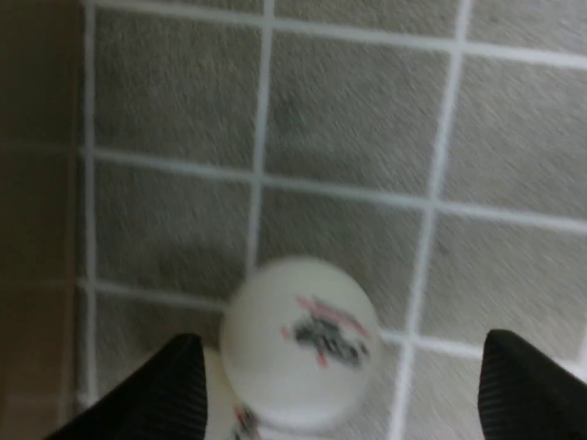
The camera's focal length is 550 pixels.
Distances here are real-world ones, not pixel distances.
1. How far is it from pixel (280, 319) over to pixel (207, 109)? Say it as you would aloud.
Six centimetres
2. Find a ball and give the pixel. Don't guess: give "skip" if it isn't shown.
(303, 342)
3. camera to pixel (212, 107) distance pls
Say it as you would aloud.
Fifteen centimetres
